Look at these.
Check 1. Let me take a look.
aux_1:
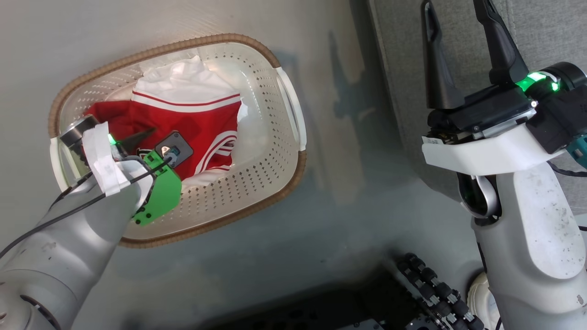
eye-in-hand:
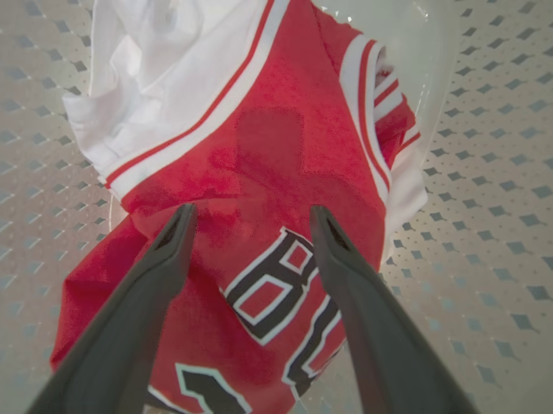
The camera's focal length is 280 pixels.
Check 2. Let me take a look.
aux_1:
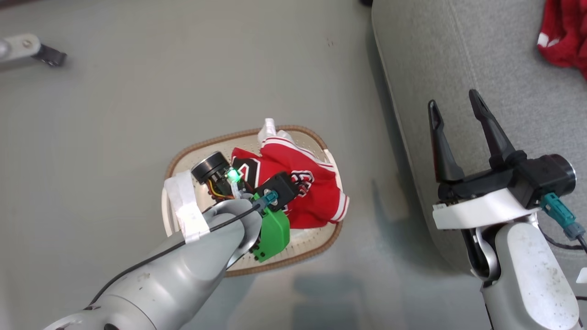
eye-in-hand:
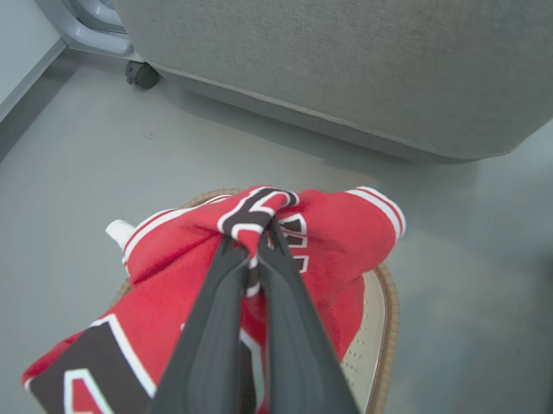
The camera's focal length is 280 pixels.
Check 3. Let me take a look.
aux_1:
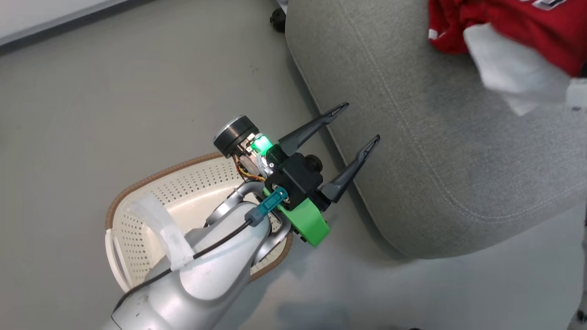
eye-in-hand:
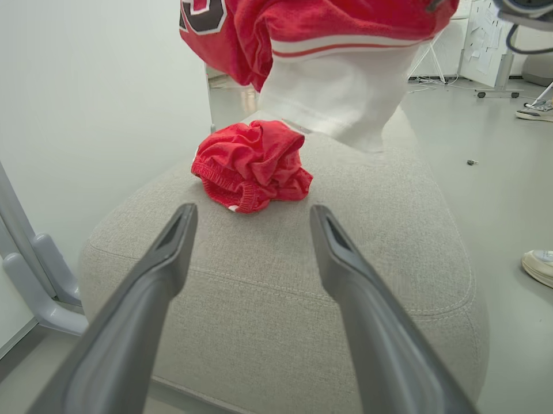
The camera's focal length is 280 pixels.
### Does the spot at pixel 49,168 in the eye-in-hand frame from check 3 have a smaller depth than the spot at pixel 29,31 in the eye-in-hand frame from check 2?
no

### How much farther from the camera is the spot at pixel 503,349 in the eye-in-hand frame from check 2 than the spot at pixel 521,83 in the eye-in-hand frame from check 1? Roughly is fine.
24 cm

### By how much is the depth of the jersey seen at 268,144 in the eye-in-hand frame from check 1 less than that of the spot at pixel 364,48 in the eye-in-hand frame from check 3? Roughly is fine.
7 cm

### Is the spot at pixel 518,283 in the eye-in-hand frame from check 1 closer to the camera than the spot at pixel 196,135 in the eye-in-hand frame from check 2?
yes

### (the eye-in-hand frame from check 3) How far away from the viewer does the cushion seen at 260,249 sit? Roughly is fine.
~34 cm

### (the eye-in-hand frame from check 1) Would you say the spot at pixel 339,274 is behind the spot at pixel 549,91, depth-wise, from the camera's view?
no

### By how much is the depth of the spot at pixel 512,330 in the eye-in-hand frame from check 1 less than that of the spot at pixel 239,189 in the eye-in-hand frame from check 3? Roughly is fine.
25 cm

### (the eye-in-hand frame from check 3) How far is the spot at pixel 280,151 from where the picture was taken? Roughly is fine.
~35 cm

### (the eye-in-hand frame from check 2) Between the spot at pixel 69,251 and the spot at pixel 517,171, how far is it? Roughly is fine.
~74 cm

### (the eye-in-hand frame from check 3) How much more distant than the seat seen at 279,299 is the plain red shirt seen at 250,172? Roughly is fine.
~6 cm

